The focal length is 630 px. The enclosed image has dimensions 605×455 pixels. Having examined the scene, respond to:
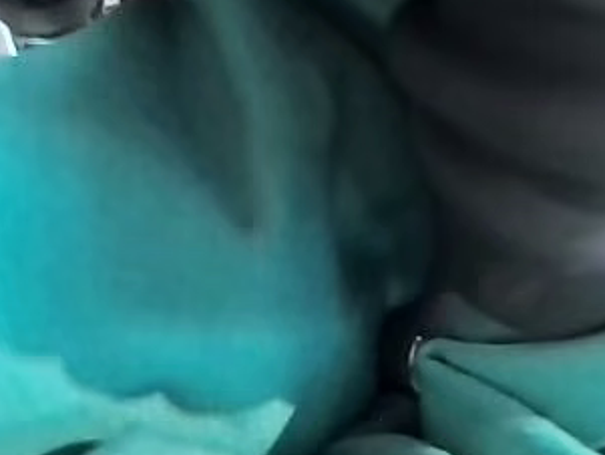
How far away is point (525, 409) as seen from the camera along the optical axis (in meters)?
0.078

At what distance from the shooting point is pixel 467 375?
0.270 feet

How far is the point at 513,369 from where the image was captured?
80mm

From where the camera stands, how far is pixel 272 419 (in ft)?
0.244

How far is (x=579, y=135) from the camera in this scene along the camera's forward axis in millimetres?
70

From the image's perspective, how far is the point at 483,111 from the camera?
7.3 cm

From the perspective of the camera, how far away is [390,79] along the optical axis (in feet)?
0.270

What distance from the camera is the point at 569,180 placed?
0.247 feet

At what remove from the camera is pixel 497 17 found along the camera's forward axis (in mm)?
66
